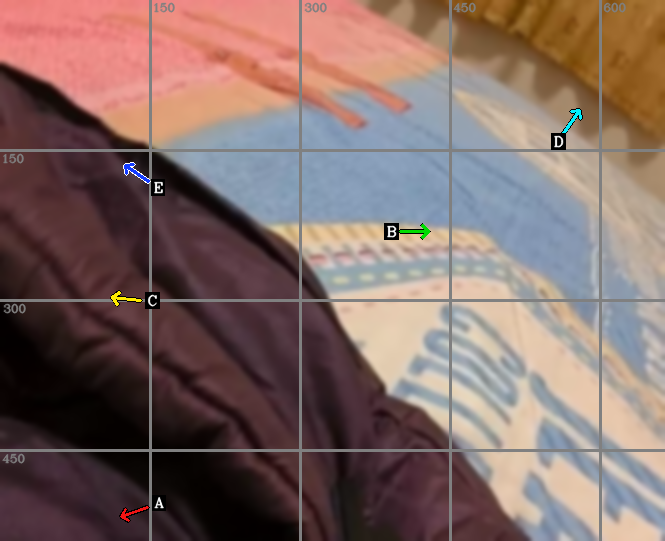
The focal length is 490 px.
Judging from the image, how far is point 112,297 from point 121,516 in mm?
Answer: about 50 millimetres
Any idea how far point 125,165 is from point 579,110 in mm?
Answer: about 1832 millimetres
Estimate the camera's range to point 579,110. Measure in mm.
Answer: about 1588 millimetres
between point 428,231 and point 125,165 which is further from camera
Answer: point 428,231
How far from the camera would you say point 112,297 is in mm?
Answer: about 92 millimetres
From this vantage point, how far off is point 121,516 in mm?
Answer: about 94 millimetres
